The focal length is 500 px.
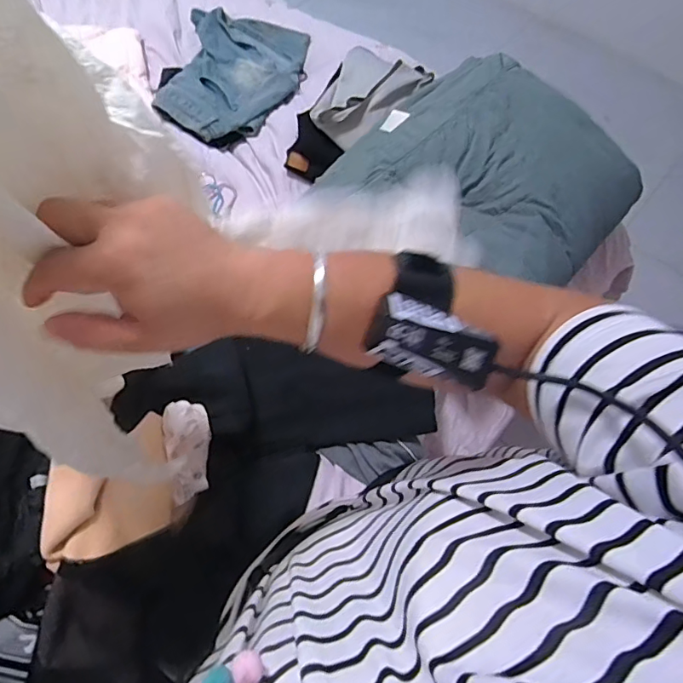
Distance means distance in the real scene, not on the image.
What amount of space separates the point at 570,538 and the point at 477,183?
72.8 cm

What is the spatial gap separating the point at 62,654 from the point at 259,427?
1.131 ft

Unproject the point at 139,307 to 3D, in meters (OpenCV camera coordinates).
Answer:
(-0.104, -0.018, 0.256)

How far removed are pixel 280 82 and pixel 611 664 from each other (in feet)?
3.688

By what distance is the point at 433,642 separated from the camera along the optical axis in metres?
0.220

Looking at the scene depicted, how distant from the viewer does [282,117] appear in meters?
1.038

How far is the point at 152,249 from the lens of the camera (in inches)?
10.08

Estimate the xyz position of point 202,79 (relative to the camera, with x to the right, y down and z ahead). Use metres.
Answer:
(-0.294, -0.555, 1.024)

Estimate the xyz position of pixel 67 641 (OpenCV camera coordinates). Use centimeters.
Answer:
(-32.6, 35.5, 61.8)

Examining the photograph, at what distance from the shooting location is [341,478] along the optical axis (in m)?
0.759

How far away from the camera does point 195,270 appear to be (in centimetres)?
27.0

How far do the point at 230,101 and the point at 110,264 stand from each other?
90.9 centimetres

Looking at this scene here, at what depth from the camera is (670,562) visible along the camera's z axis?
0.189m

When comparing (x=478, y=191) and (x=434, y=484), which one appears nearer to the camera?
(x=434, y=484)

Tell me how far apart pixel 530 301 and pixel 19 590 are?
0.688 m

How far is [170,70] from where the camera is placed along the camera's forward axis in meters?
1.055

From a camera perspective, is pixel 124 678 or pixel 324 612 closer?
pixel 324 612

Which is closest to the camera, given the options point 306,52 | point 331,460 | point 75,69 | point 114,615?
point 75,69

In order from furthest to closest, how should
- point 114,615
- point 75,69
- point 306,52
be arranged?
1. point 306,52
2. point 114,615
3. point 75,69

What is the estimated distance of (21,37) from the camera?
0.716ft

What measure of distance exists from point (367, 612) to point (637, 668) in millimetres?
136

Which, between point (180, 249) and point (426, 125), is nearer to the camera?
point (180, 249)

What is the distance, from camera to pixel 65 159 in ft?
0.859
